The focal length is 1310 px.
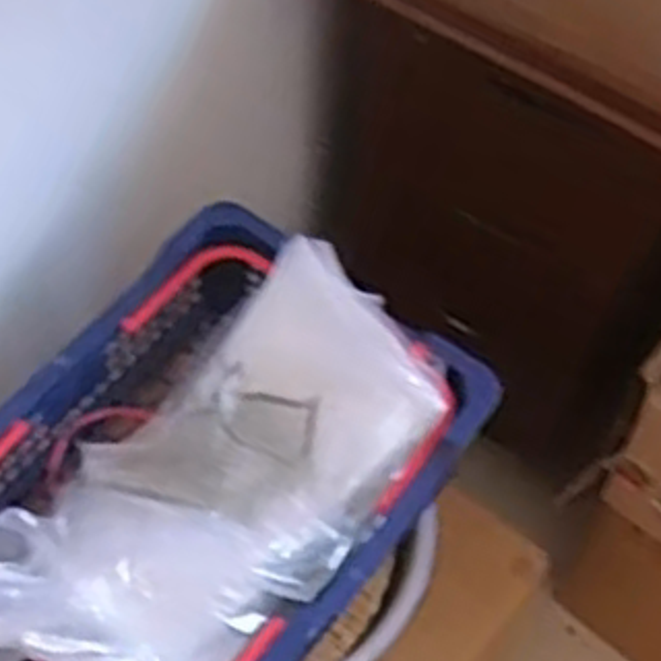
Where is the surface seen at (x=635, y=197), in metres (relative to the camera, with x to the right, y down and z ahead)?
(0.302, -0.132, 1.306)

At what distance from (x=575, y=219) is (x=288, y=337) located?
0.506 m

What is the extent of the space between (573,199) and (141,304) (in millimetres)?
542

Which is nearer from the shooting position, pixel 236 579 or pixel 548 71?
pixel 236 579

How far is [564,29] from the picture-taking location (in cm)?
93.3

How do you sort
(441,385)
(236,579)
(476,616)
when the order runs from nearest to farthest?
(236,579)
(441,385)
(476,616)

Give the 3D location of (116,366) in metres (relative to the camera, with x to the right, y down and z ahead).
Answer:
(-0.166, 0.028, 1.012)

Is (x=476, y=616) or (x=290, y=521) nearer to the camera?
(x=290, y=521)

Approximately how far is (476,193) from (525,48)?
1.408 ft

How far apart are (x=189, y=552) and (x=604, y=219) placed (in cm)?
65.6

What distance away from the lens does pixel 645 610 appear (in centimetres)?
135.6

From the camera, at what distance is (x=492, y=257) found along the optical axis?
140.0 centimetres

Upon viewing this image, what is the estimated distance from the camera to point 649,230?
1.314m

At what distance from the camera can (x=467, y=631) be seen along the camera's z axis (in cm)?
108.5

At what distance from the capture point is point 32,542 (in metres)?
0.852

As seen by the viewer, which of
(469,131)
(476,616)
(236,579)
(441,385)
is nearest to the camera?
(236,579)

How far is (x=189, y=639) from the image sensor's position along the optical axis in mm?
838

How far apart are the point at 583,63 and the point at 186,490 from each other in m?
0.405

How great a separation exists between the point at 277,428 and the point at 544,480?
0.602 m

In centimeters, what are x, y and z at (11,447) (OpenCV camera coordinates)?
(-22.7, 8.3, 92.8)

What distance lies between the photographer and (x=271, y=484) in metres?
0.901

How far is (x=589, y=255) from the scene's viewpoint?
53.26 inches

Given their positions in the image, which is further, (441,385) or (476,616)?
(476,616)
